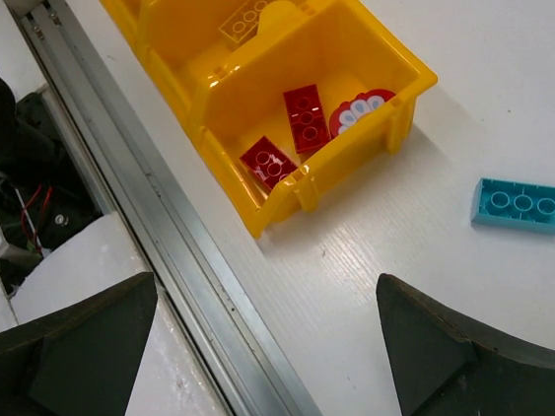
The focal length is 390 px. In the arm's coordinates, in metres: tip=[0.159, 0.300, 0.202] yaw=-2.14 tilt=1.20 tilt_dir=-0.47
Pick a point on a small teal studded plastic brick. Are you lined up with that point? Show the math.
Small teal studded plastic brick: pixel (530, 207)
Going straight down, the gripper lands at: (327, 325)
Error right in the image ≈ 0.158 m
Error up in the image ≈ 0.081 m
Image right, in the arm's axes = (cos(yaw), sin(yaw)) = (cos(-2.14), sin(-2.14)) = (-0.539, -0.842)
Image up, in the arm's axes = (-sin(yaw), cos(yaw)) = (0.842, -0.539)
Move = error right × image right + error up × image up = 0.158 × (-0.539, -0.842) + 0.081 × (0.842, -0.539) = (-0.017, -0.177) m
Target = tip + move = (0.159, 0.300) + (-0.017, -0.177) = (0.142, 0.123) m
Distance to move = √((-0.017)² + (-0.177)²) = 0.178 m
Lined up (within 0.02 m)? 0.178 ≥ 0.02, so no
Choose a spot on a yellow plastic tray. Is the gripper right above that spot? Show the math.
Yellow plastic tray: pixel (224, 81)
Going straight down, the gripper lands at: (327, 325)
Error right in the image ≈ -0.067 m
Error up in the image ≈ 0.187 m
Image right, in the arm's axes = (cos(yaw), sin(yaw)) = (cos(-2.14), sin(-2.14)) = (-0.539, -0.842)
Image up, in the arm's axes = (-sin(yaw), cos(yaw)) = (0.842, -0.539)
Move = error right × image right + error up × image up = -0.067 × (-0.539, -0.842) + 0.187 × (0.842, -0.539) = (0.194, -0.044) m
Target = tip + move = (0.159, 0.300) + (0.194, -0.044) = (0.353, 0.256) m
Distance to move = √(0.194² + (-0.044)²) = 0.199 m
Lined up (within 0.02 m)? 0.199 ≥ 0.02, so no
